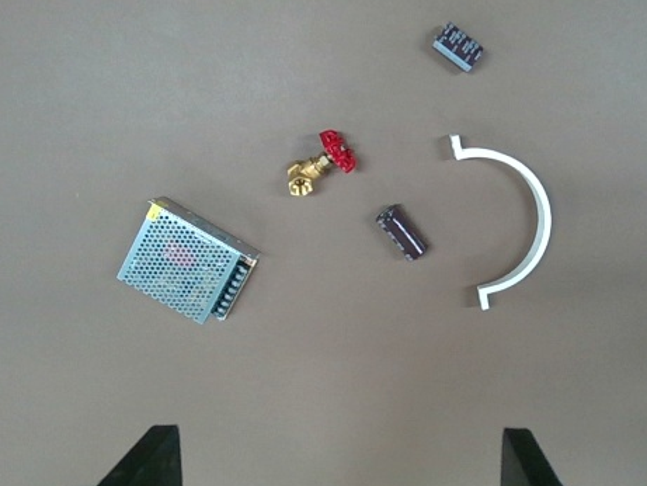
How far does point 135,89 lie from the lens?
0.619m

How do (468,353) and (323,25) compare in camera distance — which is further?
(468,353)

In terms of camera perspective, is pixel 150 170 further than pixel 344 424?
No

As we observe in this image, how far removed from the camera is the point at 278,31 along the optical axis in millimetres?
587

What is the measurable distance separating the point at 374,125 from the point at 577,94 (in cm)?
22.2

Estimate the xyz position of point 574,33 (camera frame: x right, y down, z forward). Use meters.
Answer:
(0.264, -0.221, 0.550)

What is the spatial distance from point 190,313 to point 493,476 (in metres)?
0.430

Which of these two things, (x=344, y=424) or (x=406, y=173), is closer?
(x=406, y=173)

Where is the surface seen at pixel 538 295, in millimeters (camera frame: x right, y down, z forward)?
(251, 62, 615)

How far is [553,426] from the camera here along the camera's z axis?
64.8 centimetres

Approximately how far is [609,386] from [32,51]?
76.6 centimetres

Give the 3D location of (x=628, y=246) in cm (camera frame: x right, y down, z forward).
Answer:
(34.8, 0.4, 59.0)

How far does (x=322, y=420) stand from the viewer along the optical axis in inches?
26.83

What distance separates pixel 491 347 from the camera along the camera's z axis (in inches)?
25.01

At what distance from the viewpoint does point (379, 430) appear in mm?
676

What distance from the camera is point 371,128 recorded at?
1.959 ft

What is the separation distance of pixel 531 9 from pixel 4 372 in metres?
0.755

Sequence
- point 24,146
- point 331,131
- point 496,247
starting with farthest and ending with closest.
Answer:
point 24,146
point 496,247
point 331,131

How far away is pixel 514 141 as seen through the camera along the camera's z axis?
581 millimetres

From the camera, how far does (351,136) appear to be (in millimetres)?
602

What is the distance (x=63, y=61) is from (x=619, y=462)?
31.95 inches

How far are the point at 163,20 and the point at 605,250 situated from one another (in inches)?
21.67

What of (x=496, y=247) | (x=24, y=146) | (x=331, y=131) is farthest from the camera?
(x=24, y=146)
